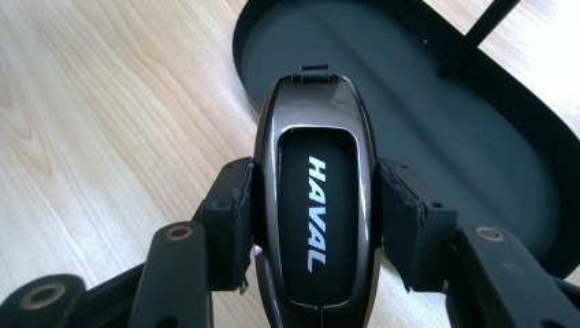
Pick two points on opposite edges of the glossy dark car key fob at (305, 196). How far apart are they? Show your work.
Actual span ≈ 3.2 cm
Edges: (256, 196), (371, 196)
Span in the image = 371 - 256 = 115 px
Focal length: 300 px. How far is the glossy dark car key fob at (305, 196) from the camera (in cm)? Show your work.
Depth = focal length * actual span / span in the image = 300 * 3.2 / 115 = 8.3 cm
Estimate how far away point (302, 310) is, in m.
0.08
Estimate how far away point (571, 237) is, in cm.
20.4
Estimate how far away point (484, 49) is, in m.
0.25
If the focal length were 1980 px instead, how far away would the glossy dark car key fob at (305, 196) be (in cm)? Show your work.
Depth = focal length * actual span / span in the image = 1980 * 3.2 / 115 = 55.1 cm
